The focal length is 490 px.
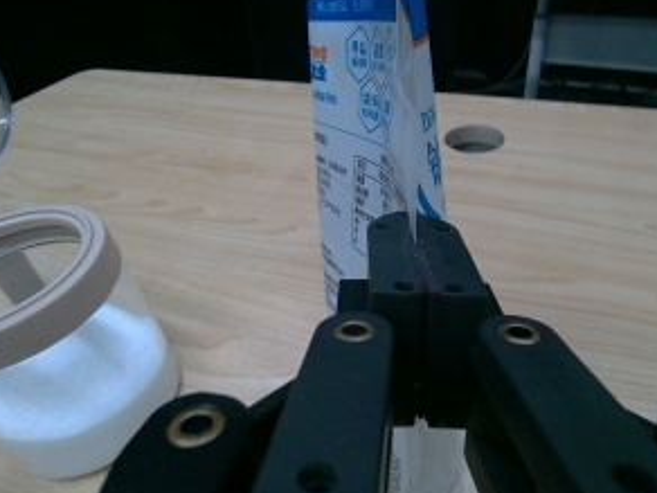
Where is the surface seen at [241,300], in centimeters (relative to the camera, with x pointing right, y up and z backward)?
(-5.0, -3.2, -29.4)

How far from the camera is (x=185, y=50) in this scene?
1.40 m

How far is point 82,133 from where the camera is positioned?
517 mm

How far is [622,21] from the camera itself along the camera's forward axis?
1298 mm

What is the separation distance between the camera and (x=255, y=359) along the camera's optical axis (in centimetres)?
25.9

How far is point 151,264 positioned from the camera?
0.33m

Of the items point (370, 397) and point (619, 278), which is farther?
point (619, 278)

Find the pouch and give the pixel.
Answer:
[376,138]

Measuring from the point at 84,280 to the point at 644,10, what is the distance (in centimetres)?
168.7

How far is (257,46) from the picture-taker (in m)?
1.47

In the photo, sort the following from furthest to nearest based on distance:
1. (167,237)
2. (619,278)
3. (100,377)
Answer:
(167,237) → (619,278) → (100,377)

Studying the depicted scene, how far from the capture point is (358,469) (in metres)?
0.05

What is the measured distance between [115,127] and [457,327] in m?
0.52

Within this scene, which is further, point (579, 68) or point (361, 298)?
point (579, 68)

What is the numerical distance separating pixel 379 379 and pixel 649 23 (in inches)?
63.87

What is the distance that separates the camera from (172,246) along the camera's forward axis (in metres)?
0.35

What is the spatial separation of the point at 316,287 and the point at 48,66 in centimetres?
123.8

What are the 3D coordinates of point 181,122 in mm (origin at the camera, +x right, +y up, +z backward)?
(-147, 125, -504)
